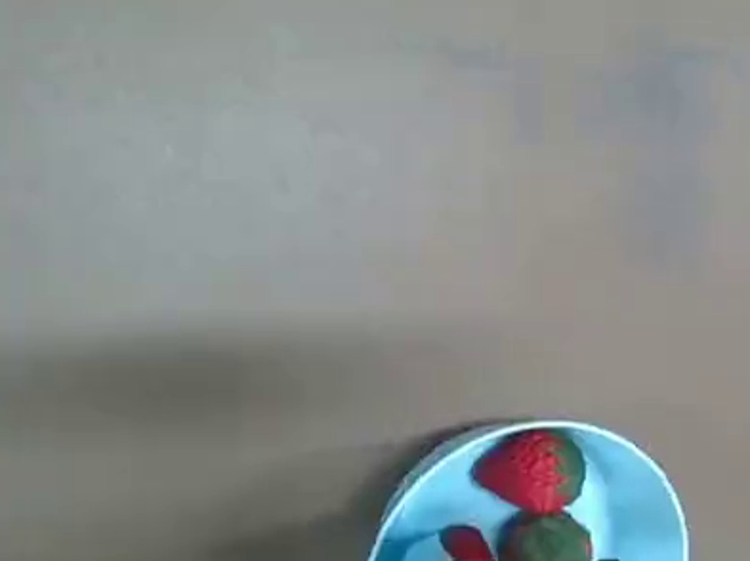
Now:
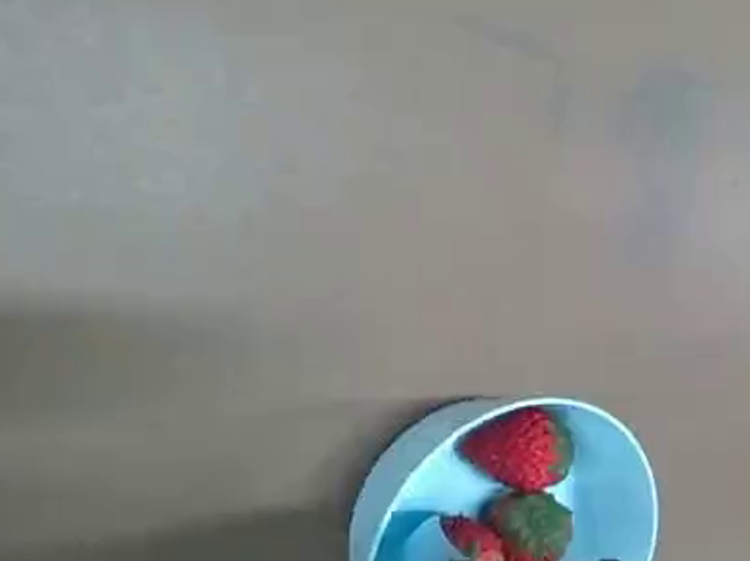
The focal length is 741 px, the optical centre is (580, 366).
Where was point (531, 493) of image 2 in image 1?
[542, 515]
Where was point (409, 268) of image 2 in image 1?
[391, 306]
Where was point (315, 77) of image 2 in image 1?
[260, 142]
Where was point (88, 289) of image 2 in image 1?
[84, 381]
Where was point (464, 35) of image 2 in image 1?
[407, 63]
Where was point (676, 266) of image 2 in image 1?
[698, 250]
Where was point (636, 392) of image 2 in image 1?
[672, 389]
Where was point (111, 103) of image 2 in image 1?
[72, 211]
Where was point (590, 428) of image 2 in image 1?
[599, 442]
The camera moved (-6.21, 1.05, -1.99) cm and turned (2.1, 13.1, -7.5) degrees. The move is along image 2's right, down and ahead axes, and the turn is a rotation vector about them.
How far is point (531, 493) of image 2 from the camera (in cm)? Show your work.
Same point in image 1: (542, 515)
Lens distortion: small
Corrected for the turn = (542, 515) rotated by (-2.1, -13.1, 7.5) degrees = (344, 532)
Disparity in x = 344 - 531 = -187 px
Pixels from centre = 344 - 580 = -236 px
Depth = (focal length * move right - pixels from centre * move ahead) / disparity = (741 * (-6.21) - (-236) * (-1.99)) / (-187) = (-4601.61 - 469.64) / (-187) = -5071.25 / (-187) = 27.1 cm
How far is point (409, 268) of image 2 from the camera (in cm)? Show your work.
Same point in image 1: (391, 306)
Lens distortion: small
Corrected for the turn = (391, 306) rotated by (-2.1, -13.1, 7.5) degrees = (206, 291)
Disparity in x = 206 - 409 = -203 px
Pixels from centre = 206 - 580 = -374 px
Depth = (focal length * move right - pixels from centre * move ahead) / disparity = (741 * (-6.21) - (-374) * (-1.99)) / (-203) = (-4601.61 - 744.26) / (-203) = -5345.87 / (-203) = 26.3 cm
